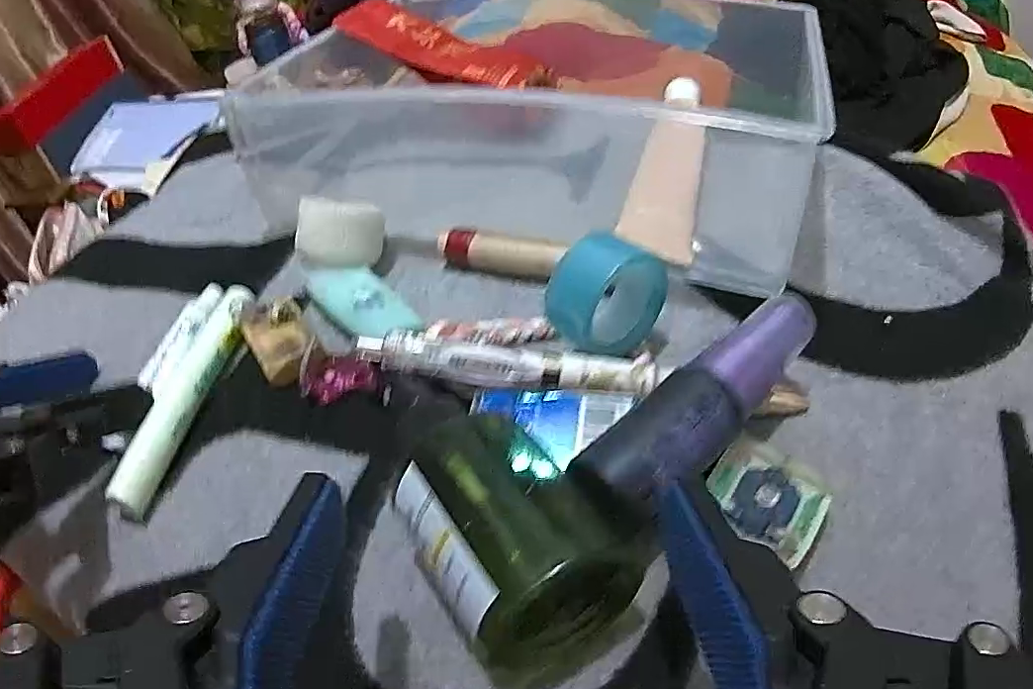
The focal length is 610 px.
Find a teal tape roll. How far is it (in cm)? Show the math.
Position in the image: (606, 288)
Endpoints: (579, 347), (630, 244)
Size in the image = √((630 − 579)² + (347 − 244)²) = 115 px
Actual size ≈ 3.5 cm
Depth = focal length × actual size ÷ size in the image = 610 × 3.5 ÷ 115 = 18.6 cm
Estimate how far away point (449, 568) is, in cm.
12.2
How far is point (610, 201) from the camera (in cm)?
21.5
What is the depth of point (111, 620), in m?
0.154
